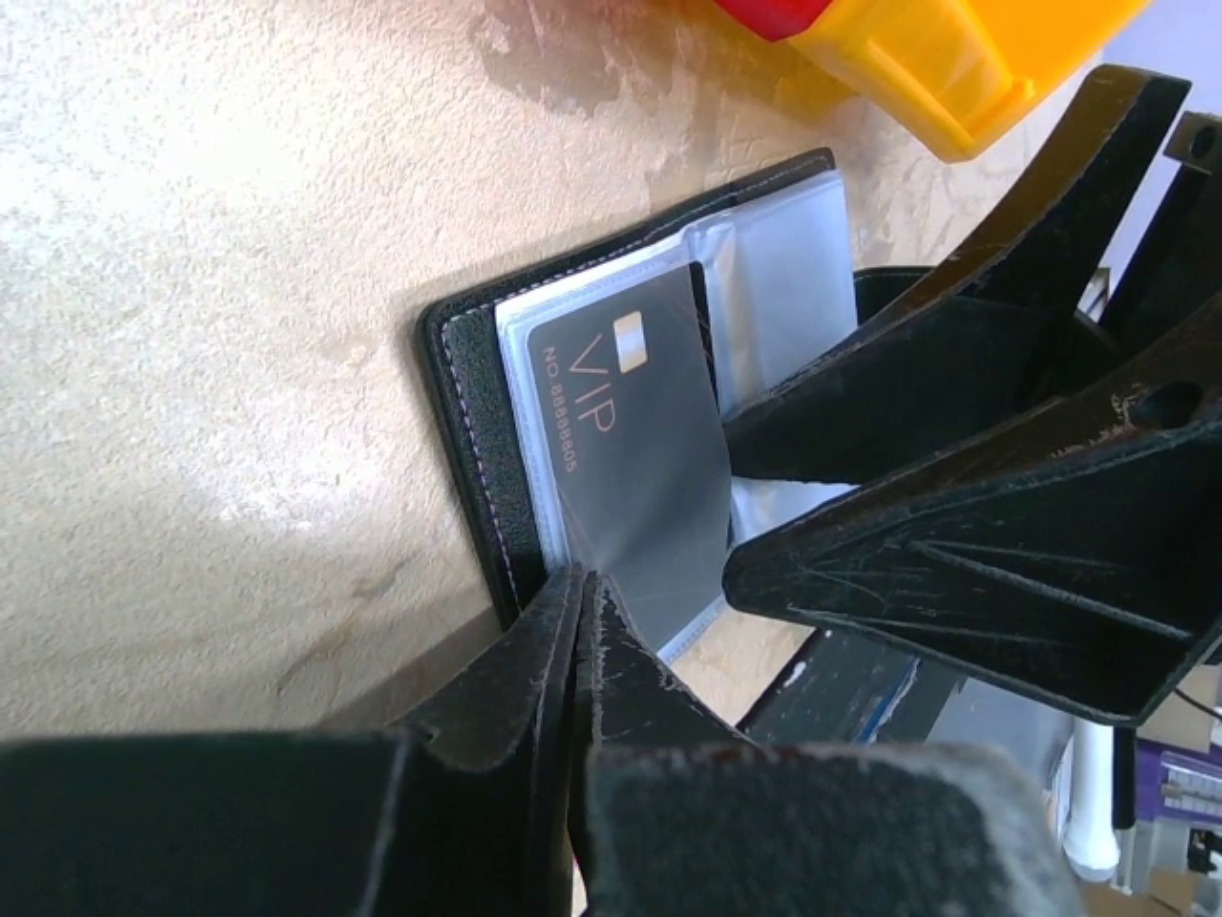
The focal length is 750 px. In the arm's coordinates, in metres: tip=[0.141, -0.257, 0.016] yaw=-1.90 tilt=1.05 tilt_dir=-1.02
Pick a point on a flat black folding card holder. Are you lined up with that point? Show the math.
Flat black folding card holder: pixel (464, 428)
Spot straight below the gripper: (555, 580)
Error right in the image ≈ -0.026 m
Error up in the image ≈ 0.031 m
Image right, in the arm's axes = (cos(yaw), sin(yaw)) = (cos(-1.90), sin(-1.90)) = (-0.323, -0.946)
Image up, in the arm's axes = (-sin(yaw), cos(yaw)) = (0.946, -0.323)
Move = error right × image right + error up × image up = -0.026 × (-0.323, -0.946) + 0.031 × (0.946, -0.323) = (0.038, 0.015) m
Goal = tip + move = (0.141, -0.257) + (0.038, 0.015) = (0.179, -0.242) m
Distance to move = √(0.038² + 0.015²) = 0.041 m
Lined up (within 0.02 m)? 0.041 ≥ 0.02, so no
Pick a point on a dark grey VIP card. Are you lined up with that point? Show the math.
Dark grey VIP card: pixel (640, 449)
Spot straight below the gripper: (555, 580)
Error right in the image ≈ 0.020 m
Error up in the image ≈ 0.026 m
Image right, in the arm's axes = (cos(yaw), sin(yaw)) = (cos(-1.90), sin(-1.90)) = (-0.323, -0.946)
Image up, in the arm's axes = (-sin(yaw), cos(yaw)) = (0.946, -0.323)
Move = error right × image right + error up × image up = 0.020 × (-0.323, -0.946) + 0.026 × (0.946, -0.323) = (0.018, -0.027) m
Goal = tip + move = (0.141, -0.257) + (0.018, -0.027) = (0.159, -0.284) m
Distance to move = √(0.018² + (-0.027)²) = 0.032 m
Lined up (within 0.02 m)? 0.032 ≥ 0.02, so no
